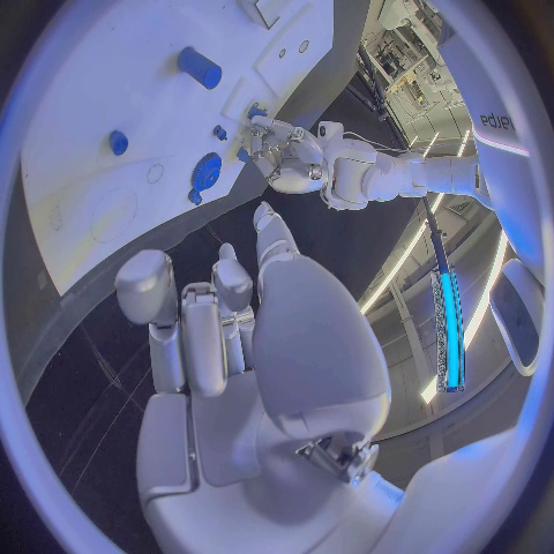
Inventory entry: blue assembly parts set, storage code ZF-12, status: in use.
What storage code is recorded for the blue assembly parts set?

The recorded storage code is ZF-12.

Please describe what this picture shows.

A wide-angle view shows a pale robotic hand in the foreground, with another robotic arm reaching towards a white surface that holds several blue parts.

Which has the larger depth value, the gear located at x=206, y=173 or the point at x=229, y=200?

The point at x=229, y=200.

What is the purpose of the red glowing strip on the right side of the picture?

The glowing strip on the right is bright cyan-blue rather than red, and its purpose is not evident from the picture.

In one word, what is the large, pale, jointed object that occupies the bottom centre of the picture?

Hand

